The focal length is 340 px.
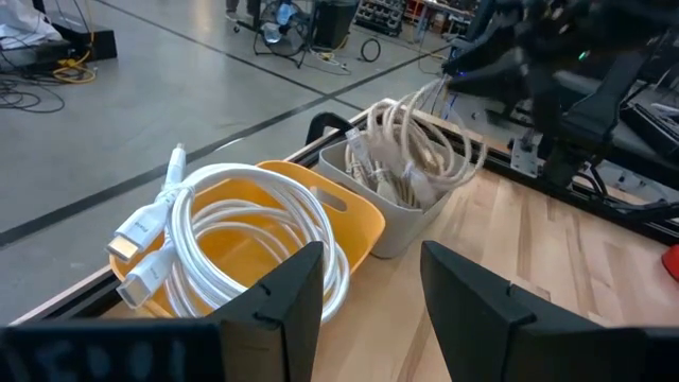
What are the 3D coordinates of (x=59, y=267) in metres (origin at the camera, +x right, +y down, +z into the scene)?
(-1.153, 0.299, 1.385)

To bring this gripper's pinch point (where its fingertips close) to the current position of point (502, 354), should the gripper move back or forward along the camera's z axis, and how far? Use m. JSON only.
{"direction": "back", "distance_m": 0.048}

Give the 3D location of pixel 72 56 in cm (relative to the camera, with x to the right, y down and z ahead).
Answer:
(-235.4, -120.2, 296.1)

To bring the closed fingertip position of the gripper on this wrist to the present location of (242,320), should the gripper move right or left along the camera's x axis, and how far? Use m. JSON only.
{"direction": "left", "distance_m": 0.028}

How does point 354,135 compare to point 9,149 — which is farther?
point 9,149

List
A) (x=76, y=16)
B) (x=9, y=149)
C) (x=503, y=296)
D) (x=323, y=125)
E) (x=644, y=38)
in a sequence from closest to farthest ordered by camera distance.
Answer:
1. (x=503, y=296)
2. (x=644, y=38)
3. (x=323, y=125)
4. (x=9, y=149)
5. (x=76, y=16)

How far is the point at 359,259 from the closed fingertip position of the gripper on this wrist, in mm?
233

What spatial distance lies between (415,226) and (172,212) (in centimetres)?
26.4

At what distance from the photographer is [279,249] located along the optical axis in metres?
0.35

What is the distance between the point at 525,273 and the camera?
1.477 feet

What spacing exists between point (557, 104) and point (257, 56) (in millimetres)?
4164

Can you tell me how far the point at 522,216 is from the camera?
565 mm

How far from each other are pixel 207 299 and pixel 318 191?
0.18m

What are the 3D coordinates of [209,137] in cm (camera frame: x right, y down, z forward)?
(-92.9, -39.9, 239.0)

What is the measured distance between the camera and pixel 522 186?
2.162 feet

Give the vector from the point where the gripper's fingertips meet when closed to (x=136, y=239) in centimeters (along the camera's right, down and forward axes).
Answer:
(-13.8, 0.8, 10.1)

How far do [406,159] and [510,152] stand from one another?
17.91 inches

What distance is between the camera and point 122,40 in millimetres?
3531

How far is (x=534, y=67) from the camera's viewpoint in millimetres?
352

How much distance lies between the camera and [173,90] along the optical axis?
288.6 centimetres

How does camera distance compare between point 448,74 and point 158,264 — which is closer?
point 158,264

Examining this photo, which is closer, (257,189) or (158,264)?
(158,264)

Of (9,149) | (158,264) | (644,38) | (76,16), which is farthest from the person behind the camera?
(76,16)

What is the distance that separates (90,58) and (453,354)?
395.0 centimetres

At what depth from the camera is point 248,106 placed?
2908 millimetres

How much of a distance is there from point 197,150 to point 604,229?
2.20 m

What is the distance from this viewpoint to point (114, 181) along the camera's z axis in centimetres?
185.6
